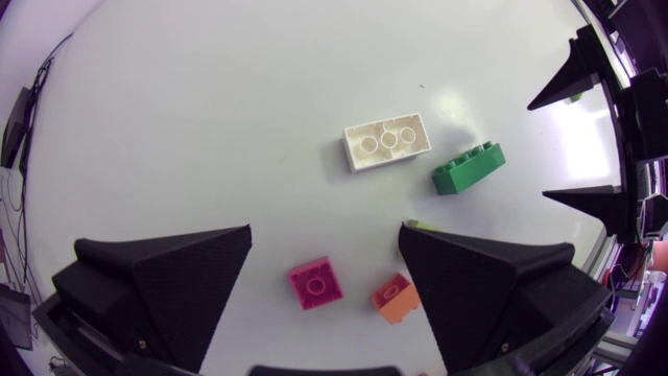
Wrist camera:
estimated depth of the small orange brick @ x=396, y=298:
5.8 inches
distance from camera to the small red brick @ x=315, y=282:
6.3 inches
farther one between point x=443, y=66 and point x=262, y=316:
point x=443, y=66
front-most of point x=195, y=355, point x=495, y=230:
point x=195, y=355
